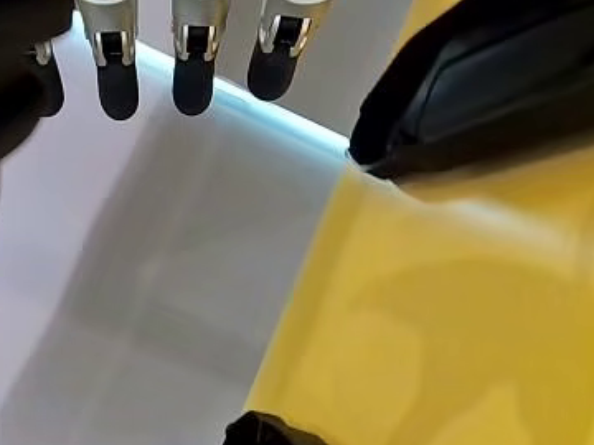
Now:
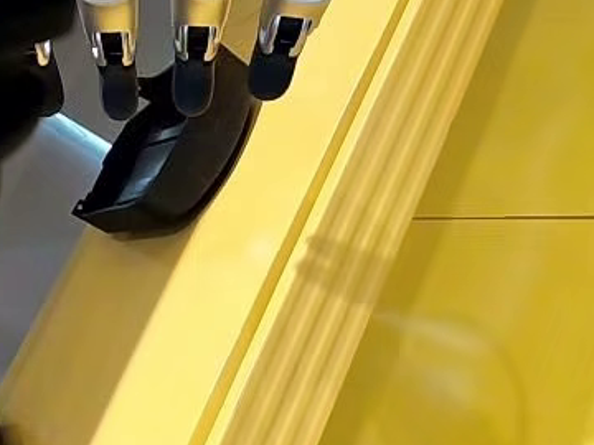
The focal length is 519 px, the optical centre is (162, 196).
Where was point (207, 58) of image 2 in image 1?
on the gripper
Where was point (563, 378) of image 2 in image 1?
out of view
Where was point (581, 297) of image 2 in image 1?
out of view
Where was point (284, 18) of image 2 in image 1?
on the gripper
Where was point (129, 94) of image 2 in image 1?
on the gripper
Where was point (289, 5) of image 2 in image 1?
on the gripper
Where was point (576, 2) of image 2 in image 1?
out of view
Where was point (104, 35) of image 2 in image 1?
on the gripper
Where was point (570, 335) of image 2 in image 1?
out of view
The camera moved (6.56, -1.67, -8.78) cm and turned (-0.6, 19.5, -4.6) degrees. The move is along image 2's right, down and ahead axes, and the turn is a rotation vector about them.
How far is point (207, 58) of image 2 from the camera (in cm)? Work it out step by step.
In image 1: it moves with the camera, so can't triangulate
Depth by eye ≈ 16.5 cm
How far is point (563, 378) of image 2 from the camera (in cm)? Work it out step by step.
In image 1: out of view, so can't triangulate
Depth by eye ≈ 41.8 cm
